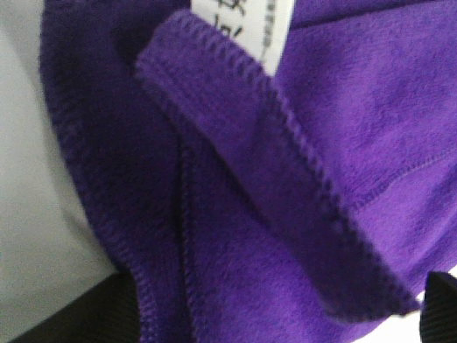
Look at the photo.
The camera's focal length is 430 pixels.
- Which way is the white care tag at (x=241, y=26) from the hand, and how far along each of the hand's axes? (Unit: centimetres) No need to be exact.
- left 1 cm / up 7 cm / forward 2 cm
